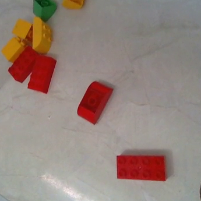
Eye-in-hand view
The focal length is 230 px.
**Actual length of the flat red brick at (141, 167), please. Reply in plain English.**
Judging from the image, the flat red brick at (141, 167) is about 64 millimeters long.

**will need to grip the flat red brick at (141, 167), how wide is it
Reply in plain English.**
The width across the flat red brick at (141, 167) works out to 32 millimeters.

